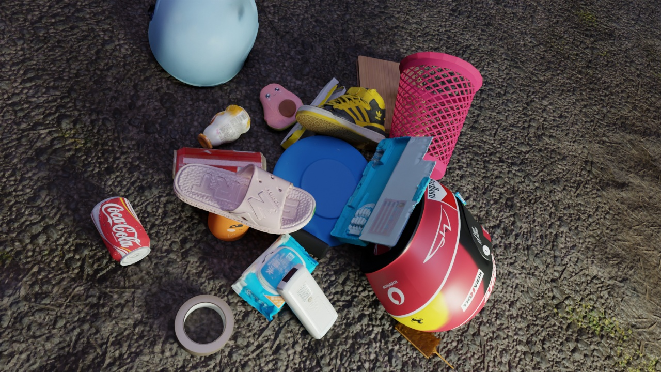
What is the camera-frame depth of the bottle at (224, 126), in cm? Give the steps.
Edges: (199, 143), (247, 113)
Physical size across the view: about 11.3 cm
Apparent size = sqrt((247 - 199)^2 + (143 - 113)^2) = 57 px
Focal length: about 470 px
Distance = focal length * physical size / apparent size = 470 * 11.3 / 57 = 93.2 cm
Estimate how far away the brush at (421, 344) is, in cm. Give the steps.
Edges: (405, 325), (451, 368)
Physical size across the view: about 11.7 cm
Apparent size = sqrt((451 - 405)^2 + (368 - 325)^2) = 63 px
Distance = focal length * physical size / apparent size = 470 * 11.7 / 63 = 87.3 cm
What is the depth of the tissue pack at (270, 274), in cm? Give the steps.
Edges: (300, 245), (249, 304)
Physical size across the view: about 13.9 cm
Apparent size = sqrt((300 - 249)^2 + (304 - 245)^2) = 78 px
Distance = focal length * physical size / apparent size = 470 * 13.9 / 78 = 83.8 cm
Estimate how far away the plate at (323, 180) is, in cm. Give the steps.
Edges: (336, 138), (306, 231)
Physical size across the view: about 19.2 cm
Apparent size = sqrt((336 - 306)^2 + (231 - 138)^2) = 98 px
Distance = focal length * physical size / apparent size = 470 * 19.2 / 98 = 92.1 cm
